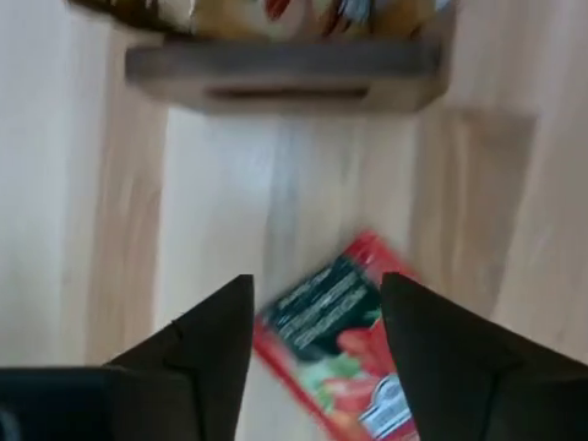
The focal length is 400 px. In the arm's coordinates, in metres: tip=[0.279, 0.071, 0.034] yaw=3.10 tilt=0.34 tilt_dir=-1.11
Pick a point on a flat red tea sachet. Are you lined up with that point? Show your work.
Flat red tea sachet: pixel (353, 346)
Going straight down, the gripper lands at: (329, 270)
Offset right in the picture ≈ 0.009 m
Offset up in the picture ≈ -0.028 m
Picture right, in the arm's axes = (cos(yaw), sin(yaw)) = (cos(3.10), sin(3.10)) = (-0.999, 0.042)
Picture up, in the arm's axes = (-sin(yaw), cos(yaw)) = (-0.042, -0.999)
Move = offset right × picture right + offset up × picture up = 0.009 × (-0.999, 0.042) + (-0.028) × (-0.042, -0.999) = (-0.008, 0.028) m
New position = tip + move = (0.279, 0.071) + (-0.008, 0.028) = (0.271, 0.099) m
Length of the move = √((-0.008)² + 0.028²) = 0.029 m
Lined up (within 0.02 m)? 0.029 ≥ 0.02, so no
